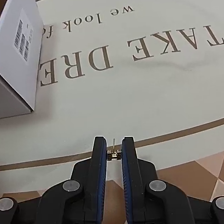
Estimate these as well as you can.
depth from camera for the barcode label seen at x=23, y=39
6.8 inches

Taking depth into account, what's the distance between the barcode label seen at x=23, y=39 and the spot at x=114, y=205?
6.1 inches

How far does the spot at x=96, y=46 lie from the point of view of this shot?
8.1 inches

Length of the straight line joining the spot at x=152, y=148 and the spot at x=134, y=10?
6.0 inches

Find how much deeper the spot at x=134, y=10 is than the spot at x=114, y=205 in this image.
3.0 inches

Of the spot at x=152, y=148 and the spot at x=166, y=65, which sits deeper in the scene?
The spot at x=166, y=65

